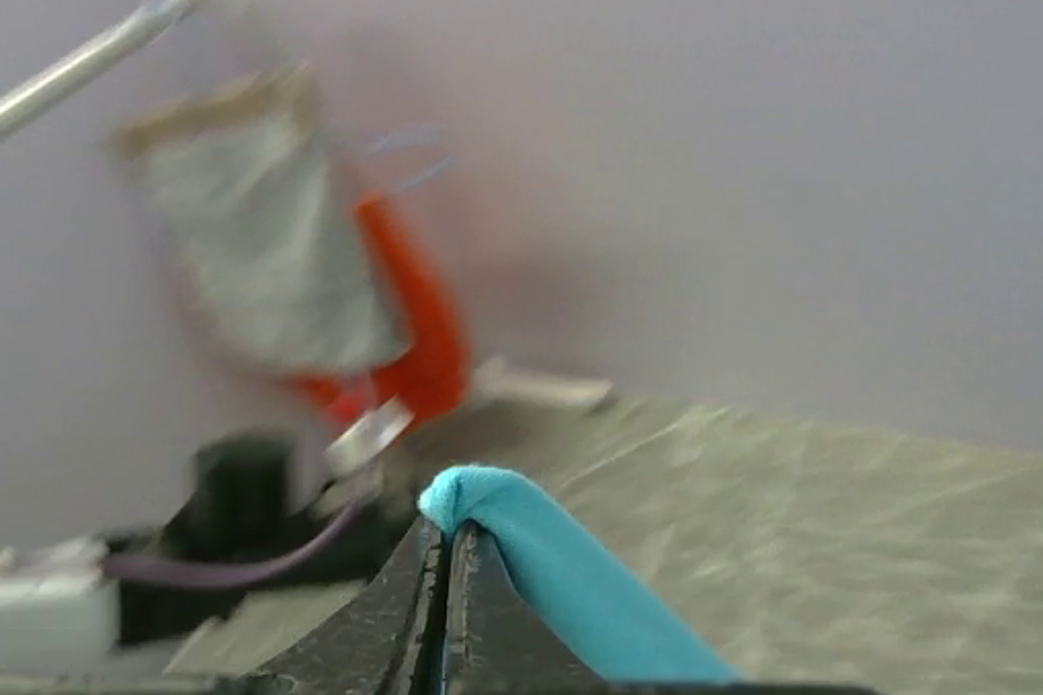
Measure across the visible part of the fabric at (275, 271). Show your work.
Real span ≈ 28.6 cm
Endpoints: (210, 96), (312, 371)
Span in the image = √((312 − 210)² + (371 − 96)²) = 293 px
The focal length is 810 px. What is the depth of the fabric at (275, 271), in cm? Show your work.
Distance from the camera = focal length × real span ÷ span in the image = 810 × 28.6 ÷ 293 = 79.1 cm
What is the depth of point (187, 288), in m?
0.90
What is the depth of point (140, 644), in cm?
52.8
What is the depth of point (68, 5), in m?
0.75
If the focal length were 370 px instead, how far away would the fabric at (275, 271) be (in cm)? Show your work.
Distance from the camera = focal length × real span ÷ span in the image = 370 × 28.6 ÷ 293 = 36.1 cm
